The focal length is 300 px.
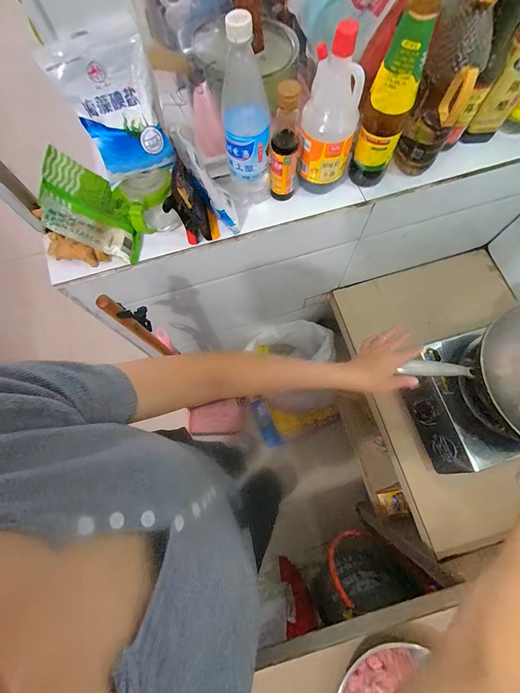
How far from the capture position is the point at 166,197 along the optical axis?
0.457 m

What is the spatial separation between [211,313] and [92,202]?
372 mm

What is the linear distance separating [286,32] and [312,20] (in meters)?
0.096

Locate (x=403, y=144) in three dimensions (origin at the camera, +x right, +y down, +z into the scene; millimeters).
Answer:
(257, -361, 537)

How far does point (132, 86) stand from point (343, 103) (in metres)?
0.286

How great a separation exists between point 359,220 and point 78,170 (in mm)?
504

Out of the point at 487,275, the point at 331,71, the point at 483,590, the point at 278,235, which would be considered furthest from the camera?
the point at 487,275

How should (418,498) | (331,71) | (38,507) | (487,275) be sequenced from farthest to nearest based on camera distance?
(487,275)
(418,498)
(331,71)
(38,507)

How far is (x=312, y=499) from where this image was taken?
1268mm

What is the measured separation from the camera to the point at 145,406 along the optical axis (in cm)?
36.4

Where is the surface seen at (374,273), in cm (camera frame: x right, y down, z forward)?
(33.3, -21.0, 87.0)

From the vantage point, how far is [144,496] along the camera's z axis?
0.241 metres

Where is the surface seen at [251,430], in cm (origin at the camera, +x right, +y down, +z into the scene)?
(-3.7, 37.5, 133.7)

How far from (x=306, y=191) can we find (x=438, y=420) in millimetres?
586

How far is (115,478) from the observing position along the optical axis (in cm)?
23.2

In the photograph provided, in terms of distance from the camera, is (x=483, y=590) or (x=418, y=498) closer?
(x=483, y=590)

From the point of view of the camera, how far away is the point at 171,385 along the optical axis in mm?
375

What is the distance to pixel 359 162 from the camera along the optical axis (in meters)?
0.536

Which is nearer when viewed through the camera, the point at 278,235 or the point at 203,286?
the point at 278,235

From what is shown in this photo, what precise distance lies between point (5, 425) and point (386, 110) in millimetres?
586

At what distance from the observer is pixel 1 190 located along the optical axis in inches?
18.34

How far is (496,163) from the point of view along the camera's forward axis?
0.577 metres

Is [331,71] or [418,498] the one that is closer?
[331,71]
